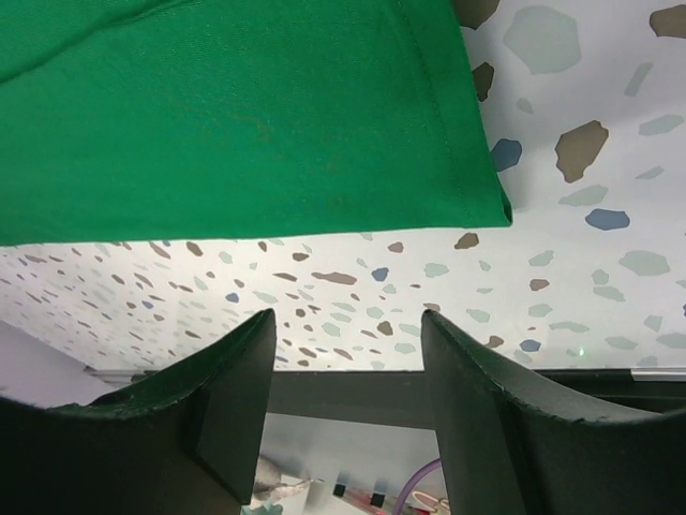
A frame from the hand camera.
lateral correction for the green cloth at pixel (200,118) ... left
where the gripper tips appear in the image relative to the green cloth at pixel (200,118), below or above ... below
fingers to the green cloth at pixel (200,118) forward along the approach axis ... 9.2 centimeters
